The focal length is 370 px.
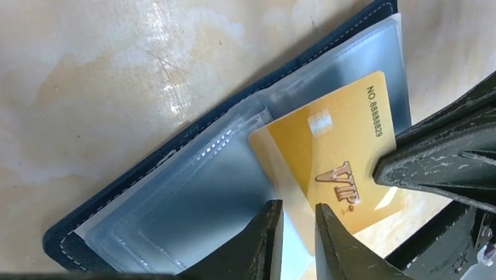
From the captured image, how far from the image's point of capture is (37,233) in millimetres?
109

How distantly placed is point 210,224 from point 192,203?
0.013 meters

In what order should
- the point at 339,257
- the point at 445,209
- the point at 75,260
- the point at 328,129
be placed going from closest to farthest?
the point at 339,257, the point at 75,260, the point at 328,129, the point at 445,209

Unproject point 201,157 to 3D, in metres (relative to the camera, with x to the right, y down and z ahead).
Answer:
(-0.015, 0.006, 0.129)

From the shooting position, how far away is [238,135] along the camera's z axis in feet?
0.439

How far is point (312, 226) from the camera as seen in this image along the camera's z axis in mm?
164

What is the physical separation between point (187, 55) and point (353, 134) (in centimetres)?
6.8

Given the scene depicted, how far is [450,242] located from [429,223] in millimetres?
54

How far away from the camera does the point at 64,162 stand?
0.108 meters

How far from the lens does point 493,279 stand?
543mm

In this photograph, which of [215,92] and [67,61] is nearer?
[67,61]

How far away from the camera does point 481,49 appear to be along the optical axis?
0.787 feet

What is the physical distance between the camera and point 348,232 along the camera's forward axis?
0.103 m

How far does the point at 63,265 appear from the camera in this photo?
11.6 centimetres

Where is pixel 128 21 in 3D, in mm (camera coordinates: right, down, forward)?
(-31, -31, 105)

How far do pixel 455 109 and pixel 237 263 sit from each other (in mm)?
112
